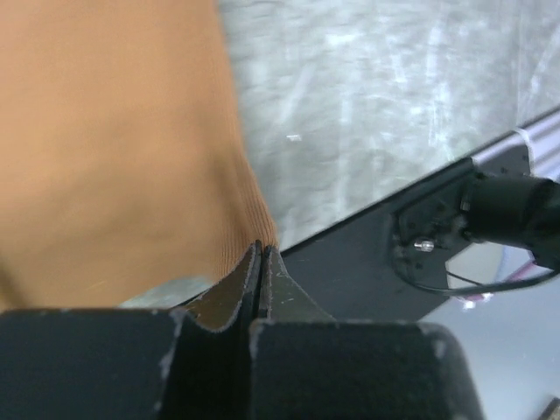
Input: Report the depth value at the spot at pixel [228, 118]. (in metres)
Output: 0.192
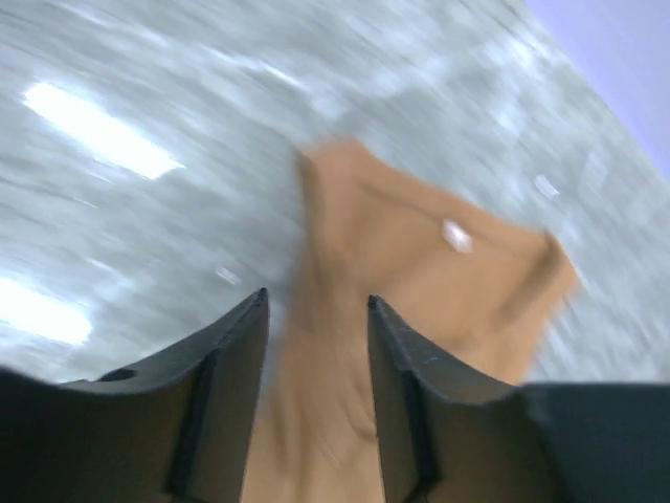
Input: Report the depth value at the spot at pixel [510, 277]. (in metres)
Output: 0.326
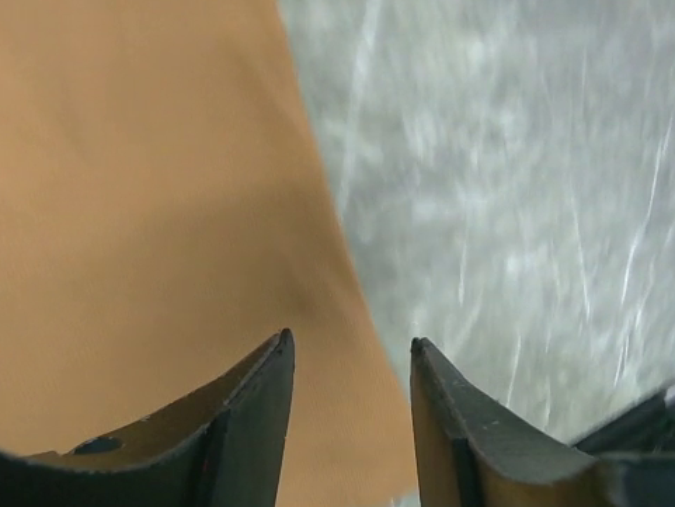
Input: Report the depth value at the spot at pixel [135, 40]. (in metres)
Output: 0.209
